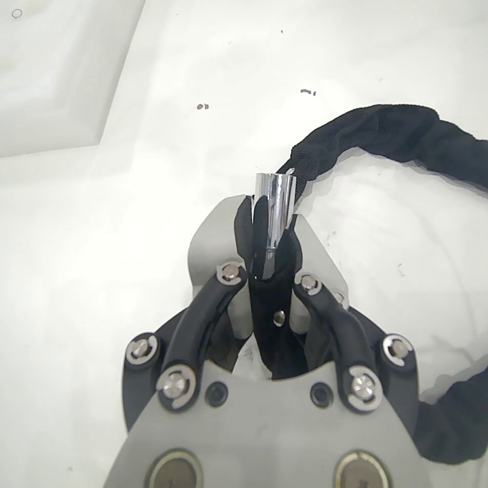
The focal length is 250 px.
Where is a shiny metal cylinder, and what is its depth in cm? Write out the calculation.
Position in the image: (274, 189)
Endpoints: (266, 279), (276, 174)
Apparent size = sqrt((276 - 266)^2 + (279 - 174)^2) = 105 px
Physical size ≈ 4.9 cm
Distance from the camera = focal length * physical size / apparent size = 250 * 4.9 / 105 = 11.7 cm
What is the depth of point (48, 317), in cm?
13.2
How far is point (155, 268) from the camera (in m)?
0.14
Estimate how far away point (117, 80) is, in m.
0.20
